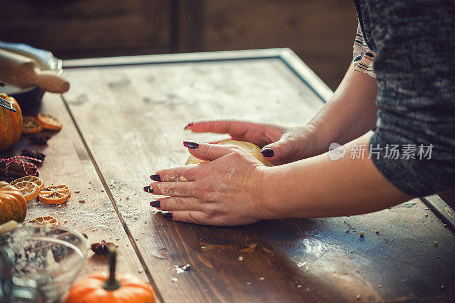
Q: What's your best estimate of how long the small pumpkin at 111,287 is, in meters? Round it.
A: 0.10 m
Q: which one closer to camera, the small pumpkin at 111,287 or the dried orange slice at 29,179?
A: the small pumpkin
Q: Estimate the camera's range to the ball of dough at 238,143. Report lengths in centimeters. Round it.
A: 114 cm
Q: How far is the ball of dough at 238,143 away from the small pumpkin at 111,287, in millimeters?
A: 373 mm
